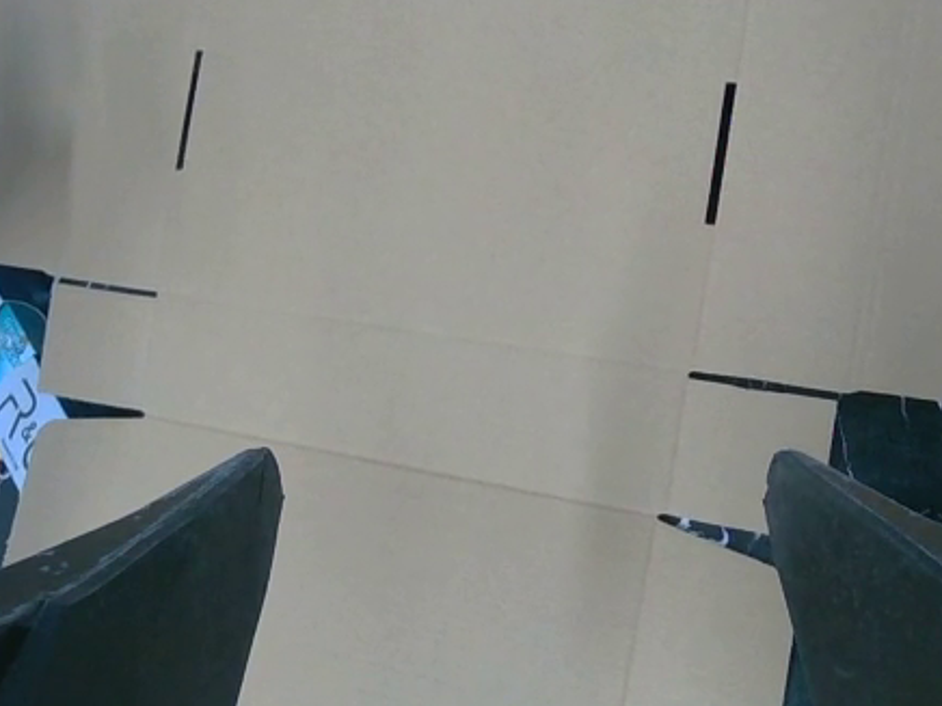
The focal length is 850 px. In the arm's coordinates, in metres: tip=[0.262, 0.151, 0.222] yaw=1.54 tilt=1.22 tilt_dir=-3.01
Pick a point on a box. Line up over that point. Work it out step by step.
Box: at (402, 175)
Where the gripper would land: (742, 556)
Error right in the picture ≈ -0.125 m
Error up in the picture ≈ 0.169 m
Picture right, in the arm's axes = (cos(yaw), sin(yaw)) = (cos(1.54), sin(1.54)) = (0.031, 1.000)
Picture up, in the arm's axes = (-sin(yaw), cos(yaw)) = (-1.000, 0.031)
Move = error right × picture right + error up × picture up = -0.125 × (0.031, 1.000) + 0.169 × (-1.000, 0.031) = (-0.173, -0.120) m
New position = tip + move = (0.262, 0.151) + (-0.173, -0.120) = (0.089, 0.031) m
Distance to move = √((-0.173)² + (-0.120)²) = 0.211 m
Lined up already (within 0.02 m)? 0.211 ≥ 0.02, so no
